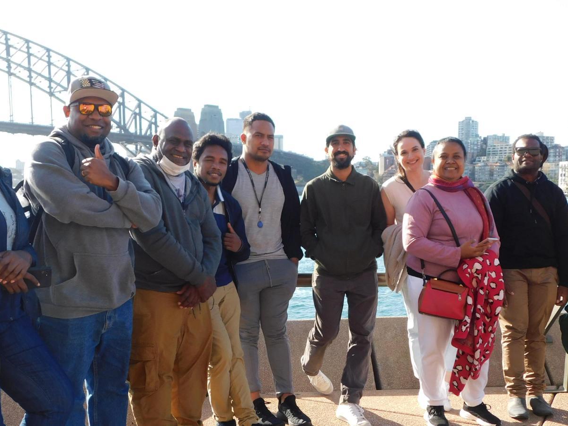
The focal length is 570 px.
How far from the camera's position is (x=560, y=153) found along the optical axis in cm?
6299

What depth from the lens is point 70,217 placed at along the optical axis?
2.08 m

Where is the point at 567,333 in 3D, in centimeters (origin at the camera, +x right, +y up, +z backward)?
(163, -69, -329)

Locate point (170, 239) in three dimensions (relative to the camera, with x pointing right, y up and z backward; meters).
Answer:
(-0.48, -0.11, -2.41)

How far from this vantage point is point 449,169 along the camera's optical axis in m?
3.01

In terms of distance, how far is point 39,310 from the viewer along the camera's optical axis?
2.15 m

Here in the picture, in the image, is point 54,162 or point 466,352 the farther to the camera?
point 466,352

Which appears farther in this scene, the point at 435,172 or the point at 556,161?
the point at 556,161

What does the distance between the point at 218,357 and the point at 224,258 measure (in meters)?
0.48

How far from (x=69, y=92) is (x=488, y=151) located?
124 feet

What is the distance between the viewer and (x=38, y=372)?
1.99 m

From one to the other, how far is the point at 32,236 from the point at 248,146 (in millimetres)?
1328

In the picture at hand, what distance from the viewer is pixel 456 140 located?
3087 mm

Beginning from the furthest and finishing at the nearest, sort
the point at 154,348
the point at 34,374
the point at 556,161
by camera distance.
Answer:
1. the point at 556,161
2. the point at 154,348
3. the point at 34,374

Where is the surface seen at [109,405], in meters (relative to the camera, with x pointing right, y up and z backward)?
(-0.73, -0.81, -2.40)

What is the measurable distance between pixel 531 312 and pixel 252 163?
1.79m

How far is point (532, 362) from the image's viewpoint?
324 cm

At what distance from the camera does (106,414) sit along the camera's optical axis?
94.8 inches

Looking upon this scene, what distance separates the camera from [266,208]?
3.14m

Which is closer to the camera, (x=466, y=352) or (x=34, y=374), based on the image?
(x=34, y=374)

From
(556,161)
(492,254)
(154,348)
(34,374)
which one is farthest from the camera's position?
(556,161)

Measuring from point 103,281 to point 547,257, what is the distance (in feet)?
7.79

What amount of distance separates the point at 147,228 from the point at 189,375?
0.80 metres
